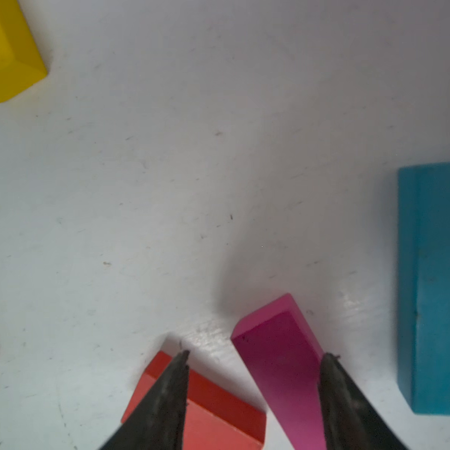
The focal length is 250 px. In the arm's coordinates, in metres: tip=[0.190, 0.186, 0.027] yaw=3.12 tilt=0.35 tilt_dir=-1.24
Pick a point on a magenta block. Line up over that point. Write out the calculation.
Magenta block: at (281, 359)
Going straight down, the gripper lands at: (260, 366)
Offset right in the image ≈ 0.007 m
Offset up in the image ≈ 0.003 m
Image right, in the arm's axes = (cos(yaw), sin(yaw)) = (cos(3.12), sin(3.12)) = (-1.000, 0.022)
Image up, in the arm's axes = (-sin(yaw), cos(yaw)) = (-0.022, -1.000)
Move = offset right * image right + offset up * image up = 0.007 * (-1.000, 0.022) + 0.003 * (-0.022, -1.000) = (-0.007, -0.003) m
Goal = tip + move = (0.190, 0.186) + (-0.007, -0.003) = (0.183, 0.183) m
Distance to move = sqrt((-0.007)^2 + (-0.003)^2) = 0.008 m
Lined up before moving (within 0.02 m)? 0.008 < 0.02, so yes
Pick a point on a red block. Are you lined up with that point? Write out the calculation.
Red block: at (200, 400)
Going straight down, the gripper lands at: (260, 366)
Offset right in the image ≈ -0.027 m
Offset up in the image ≈ -0.025 m
Image right, in the arm's axes = (cos(yaw), sin(yaw)) = (cos(3.12), sin(3.12)) = (-1.000, 0.022)
Image up, in the arm's axes = (-sin(yaw), cos(yaw)) = (-0.022, -1.000)
Move = offset right * image right + offset up * image up = -0.027 * (-1.000, 0.022) + (-0.025) * (-0.022, -1.000) = (0.028, 0.024) m
Goal = tip + move = (0.190, 0.186) + (0.028, 0.024) = (0.218, 0.210) m
Distance to move = sqrt(0.028^2 + 0.024^2) = 0.037 m
Lined up (within 0.02 m)? 0.037 >= 0.02, so no
